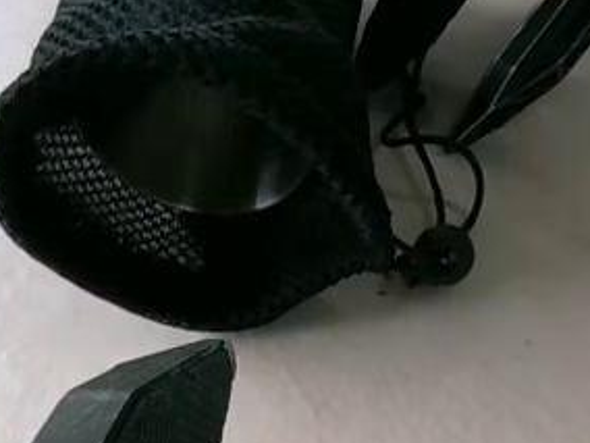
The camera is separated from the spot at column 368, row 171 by 182 millimetres.
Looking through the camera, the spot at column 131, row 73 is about 172 millimetres away.
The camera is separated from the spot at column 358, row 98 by 186 millimetres.
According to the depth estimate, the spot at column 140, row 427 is 75 millimetres from the camera.
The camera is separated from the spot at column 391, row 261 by 195 millimetres.
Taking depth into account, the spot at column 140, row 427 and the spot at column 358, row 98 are 123 millimetres apart.
